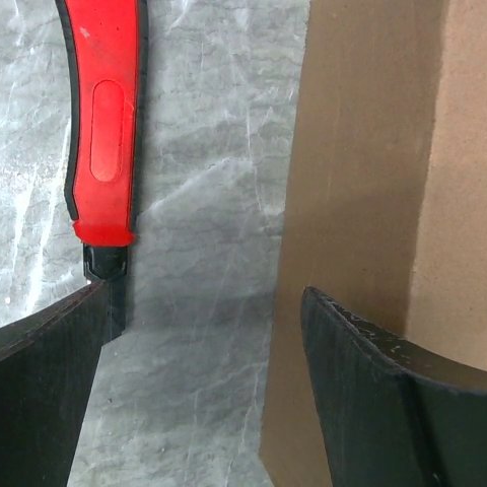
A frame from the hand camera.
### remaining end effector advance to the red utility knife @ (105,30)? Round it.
10 centimeters ahead.

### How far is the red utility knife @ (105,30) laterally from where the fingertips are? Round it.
4 centimeters left, approximately.

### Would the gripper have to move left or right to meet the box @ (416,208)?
Hmm, right.

